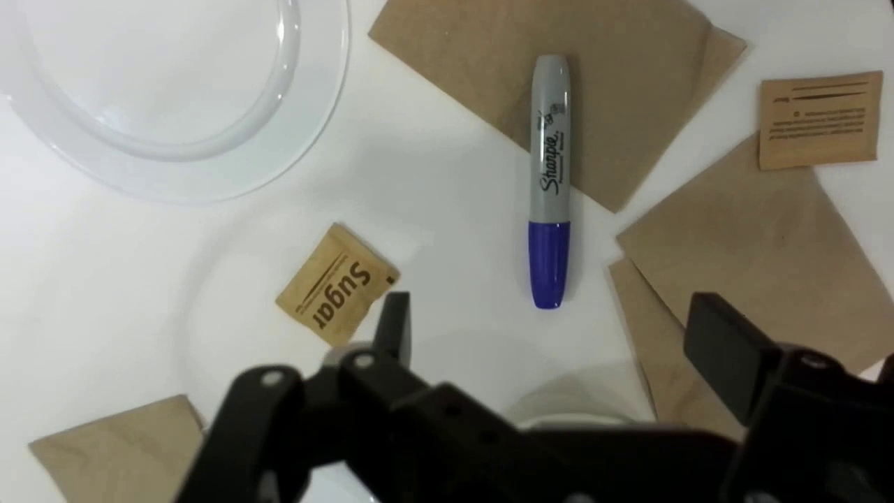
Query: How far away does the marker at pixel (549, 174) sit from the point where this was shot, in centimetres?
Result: 27.3 cm
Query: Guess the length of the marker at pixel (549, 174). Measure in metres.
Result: 0.137 m
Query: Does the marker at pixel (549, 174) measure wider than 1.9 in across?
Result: No
